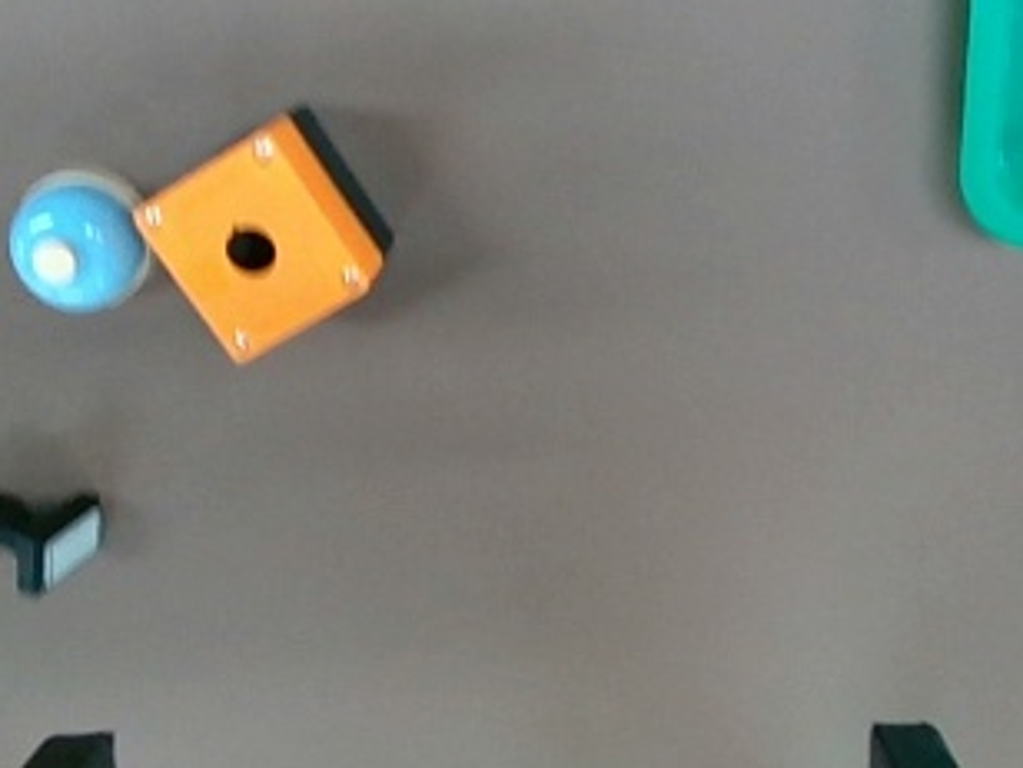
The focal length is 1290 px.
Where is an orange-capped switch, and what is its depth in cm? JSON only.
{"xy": [274, 237], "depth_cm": 53.6}
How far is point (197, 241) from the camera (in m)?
0.539
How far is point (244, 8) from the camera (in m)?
0.569
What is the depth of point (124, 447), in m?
0.648
